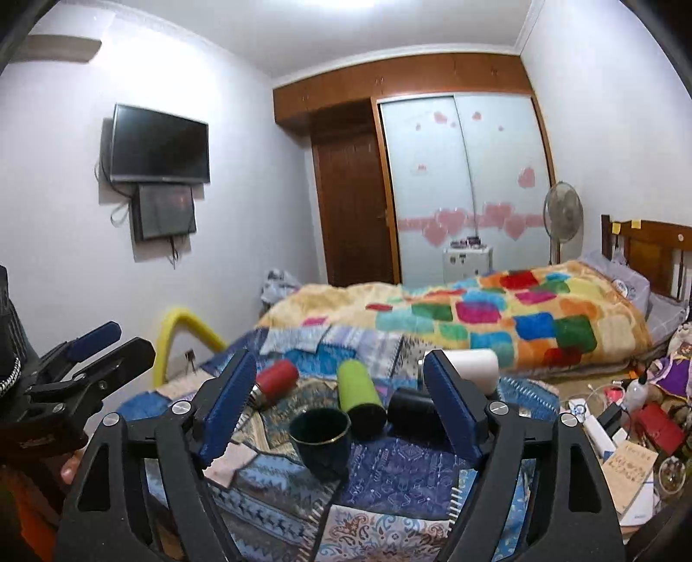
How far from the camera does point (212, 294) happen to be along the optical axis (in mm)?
1606

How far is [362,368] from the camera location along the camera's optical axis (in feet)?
1.557

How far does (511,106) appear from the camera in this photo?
158.4 cm

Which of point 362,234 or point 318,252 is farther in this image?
point 318,252

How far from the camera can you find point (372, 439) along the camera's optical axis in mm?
351

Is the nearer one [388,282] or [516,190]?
[516,190]

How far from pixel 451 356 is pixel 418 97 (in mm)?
2360

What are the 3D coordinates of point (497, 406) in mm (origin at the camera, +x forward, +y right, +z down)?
(70, 52, 39)

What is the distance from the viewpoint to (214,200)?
163.3cm

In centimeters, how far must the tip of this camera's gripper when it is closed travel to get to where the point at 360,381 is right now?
32.1

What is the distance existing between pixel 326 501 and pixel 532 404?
42.5 cm

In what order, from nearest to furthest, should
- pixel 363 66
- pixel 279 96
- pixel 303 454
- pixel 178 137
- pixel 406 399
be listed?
pixel 303 454
pixel 406 399
pixel 178 137
pixel 363 66
pixel 279 96

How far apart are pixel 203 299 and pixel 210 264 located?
233mm

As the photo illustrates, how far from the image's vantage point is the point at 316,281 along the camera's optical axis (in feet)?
10.293

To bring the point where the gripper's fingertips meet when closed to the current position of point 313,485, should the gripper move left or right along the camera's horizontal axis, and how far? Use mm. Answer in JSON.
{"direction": "left", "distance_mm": 33}

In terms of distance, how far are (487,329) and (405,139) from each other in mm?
1928

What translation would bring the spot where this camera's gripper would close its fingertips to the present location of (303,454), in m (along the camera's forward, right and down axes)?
(0.129, -0.041, 0.153)

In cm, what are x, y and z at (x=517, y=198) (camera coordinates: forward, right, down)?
(180.5, 151.4, -74.6)

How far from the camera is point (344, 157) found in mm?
2830

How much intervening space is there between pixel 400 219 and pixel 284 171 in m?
1.269

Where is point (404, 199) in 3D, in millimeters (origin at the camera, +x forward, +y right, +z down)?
(2189, 573, -753)

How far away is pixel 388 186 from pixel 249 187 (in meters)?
1.170

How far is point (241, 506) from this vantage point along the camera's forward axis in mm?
241

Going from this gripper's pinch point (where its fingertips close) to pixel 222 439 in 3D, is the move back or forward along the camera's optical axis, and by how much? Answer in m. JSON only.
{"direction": "back", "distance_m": 0.062}

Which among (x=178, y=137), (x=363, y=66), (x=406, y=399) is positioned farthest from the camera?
(x=363, y=66)

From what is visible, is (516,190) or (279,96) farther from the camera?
(279,96)

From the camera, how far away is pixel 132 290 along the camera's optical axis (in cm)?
105.2
